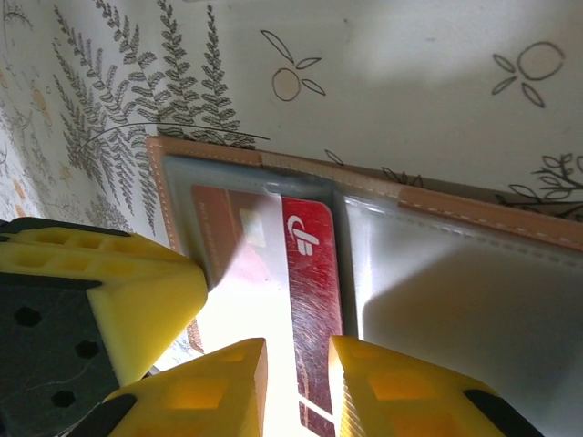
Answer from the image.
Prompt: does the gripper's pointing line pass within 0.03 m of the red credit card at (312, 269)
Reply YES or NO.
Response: YES

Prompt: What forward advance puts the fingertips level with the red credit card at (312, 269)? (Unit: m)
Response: 0.013 m

